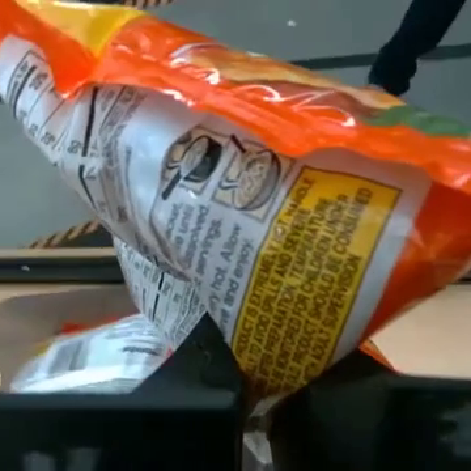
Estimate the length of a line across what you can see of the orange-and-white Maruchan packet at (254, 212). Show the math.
True span ≈ 5.4 cm
Endpoints: (217, 324), (303, 70)
Span in the image = √((303 - 217)² + (324 - 70)²) = 268 px
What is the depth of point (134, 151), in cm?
8.4
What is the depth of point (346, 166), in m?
0.069
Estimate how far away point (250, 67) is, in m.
0.088
